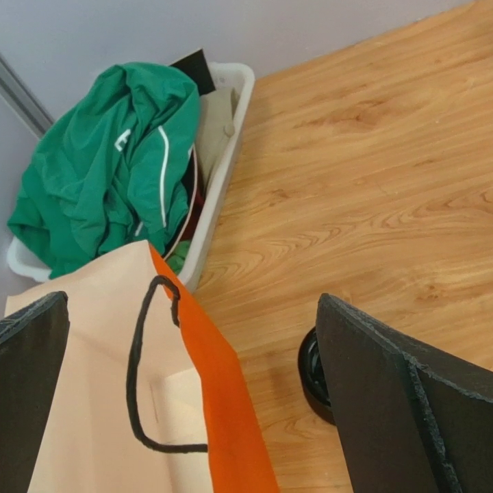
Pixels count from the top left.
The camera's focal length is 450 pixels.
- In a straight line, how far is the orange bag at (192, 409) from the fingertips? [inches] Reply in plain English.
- Measured at the fingertips, my distance to the orange bag at (192, 409) is 15.4 in.
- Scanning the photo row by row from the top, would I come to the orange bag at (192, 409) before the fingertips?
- No.
